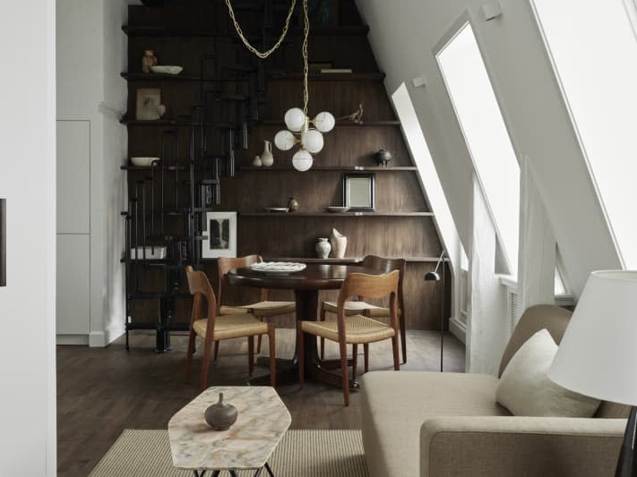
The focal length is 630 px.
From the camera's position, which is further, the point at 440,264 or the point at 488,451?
the point at 440,264

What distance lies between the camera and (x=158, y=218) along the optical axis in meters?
6.56

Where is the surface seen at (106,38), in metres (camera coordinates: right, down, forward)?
(-2.00, -1.89, 5.86)

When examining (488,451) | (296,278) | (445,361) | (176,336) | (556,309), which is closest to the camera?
(488,451)

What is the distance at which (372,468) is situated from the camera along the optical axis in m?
2.56

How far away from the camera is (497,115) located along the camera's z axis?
176 inches

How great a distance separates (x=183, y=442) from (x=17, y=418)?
0.68 metres

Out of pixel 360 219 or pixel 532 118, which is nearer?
pixel 532 118

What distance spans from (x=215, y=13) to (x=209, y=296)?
12.0 feet

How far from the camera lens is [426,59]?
4.64m

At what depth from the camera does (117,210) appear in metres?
6.18

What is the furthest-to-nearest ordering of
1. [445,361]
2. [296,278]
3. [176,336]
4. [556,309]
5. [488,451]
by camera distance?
[176,336]
[445,361]
[296,278]
[556,309]
[488,451]

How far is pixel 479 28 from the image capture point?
3.34m

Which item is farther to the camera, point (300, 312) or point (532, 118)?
point (300, 312)

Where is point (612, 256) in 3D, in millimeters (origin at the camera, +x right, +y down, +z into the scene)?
(1320, 81, 2837)

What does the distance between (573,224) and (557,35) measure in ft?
3.01

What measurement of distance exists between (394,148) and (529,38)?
387 cm

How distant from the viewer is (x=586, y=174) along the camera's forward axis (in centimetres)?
276

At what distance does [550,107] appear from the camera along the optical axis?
2859 mm

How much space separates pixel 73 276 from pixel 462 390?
420 centimetres

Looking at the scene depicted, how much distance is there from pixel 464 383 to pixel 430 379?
0.16m

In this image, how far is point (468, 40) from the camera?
13.2ft

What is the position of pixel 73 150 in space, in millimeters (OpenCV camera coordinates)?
(-2274, -813, 5757)
